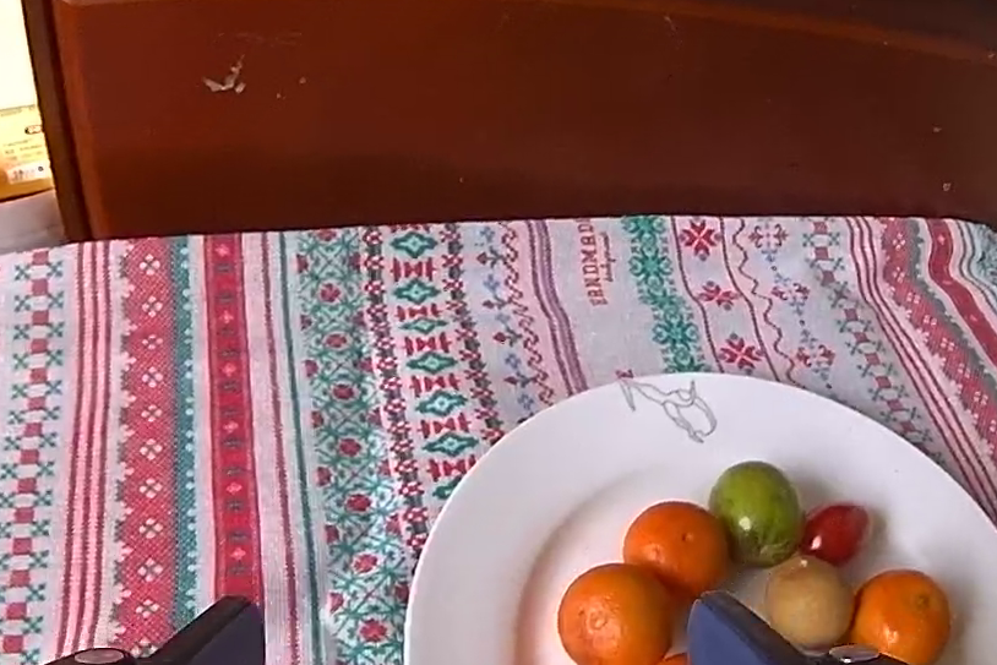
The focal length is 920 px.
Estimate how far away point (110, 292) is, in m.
0.307
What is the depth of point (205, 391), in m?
0.298
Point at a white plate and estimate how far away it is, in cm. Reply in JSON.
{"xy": [527, 527], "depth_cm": 26.6}
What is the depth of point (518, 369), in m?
0.316
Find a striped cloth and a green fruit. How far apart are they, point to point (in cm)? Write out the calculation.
Striped cloth: pixel (47, 478), depth ≈ 26.8 cm
Green fruit: pixel (752, 514), depth ≈ 25.4 cm
Gap across the image ≈ 21.6 cm
Depth gap = 26.8 − 25.4 = 1.4 cm
Total distance = √(gap across the image² + depth gap²) = √(21.6² + 1.4²) = 21.6 cm
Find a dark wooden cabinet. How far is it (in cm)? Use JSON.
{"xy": [550, 59], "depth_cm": 31.3}
